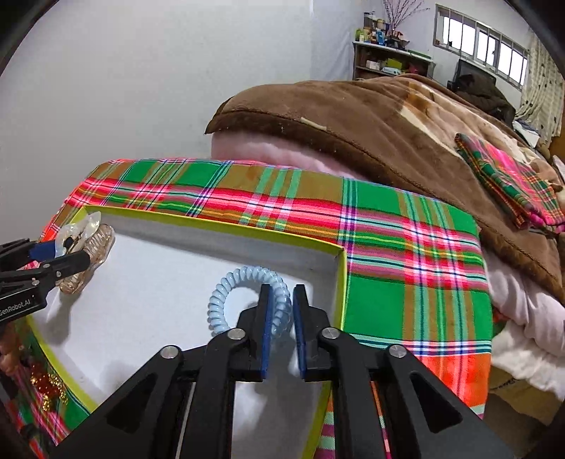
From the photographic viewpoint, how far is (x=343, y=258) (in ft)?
0.386

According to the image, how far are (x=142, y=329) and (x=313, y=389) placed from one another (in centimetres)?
12.3

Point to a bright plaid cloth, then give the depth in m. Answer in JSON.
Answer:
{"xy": [406, 254], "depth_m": 0.152}

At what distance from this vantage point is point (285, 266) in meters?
0.143

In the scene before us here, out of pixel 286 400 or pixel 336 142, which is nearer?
pixel 286 400

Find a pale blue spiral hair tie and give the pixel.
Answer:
(244, 297)

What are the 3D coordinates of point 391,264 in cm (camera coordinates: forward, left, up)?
(14.9, -8.3, -2.0)

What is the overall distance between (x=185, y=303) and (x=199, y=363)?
84 millimetres

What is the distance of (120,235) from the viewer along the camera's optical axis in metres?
0.180

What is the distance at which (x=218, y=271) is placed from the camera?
151 millimetres

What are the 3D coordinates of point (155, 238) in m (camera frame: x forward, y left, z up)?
(0.169, 0.110, -0.001)

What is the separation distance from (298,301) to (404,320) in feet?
0.268

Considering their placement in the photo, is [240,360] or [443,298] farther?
[443,298]

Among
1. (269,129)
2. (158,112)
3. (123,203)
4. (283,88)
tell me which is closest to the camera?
(123,203)

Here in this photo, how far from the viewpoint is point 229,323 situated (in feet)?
0.410

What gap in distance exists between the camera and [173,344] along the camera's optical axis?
11.9 centimetres

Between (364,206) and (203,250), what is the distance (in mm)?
141

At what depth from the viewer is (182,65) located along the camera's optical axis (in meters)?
0.624

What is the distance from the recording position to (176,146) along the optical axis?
2.792ft
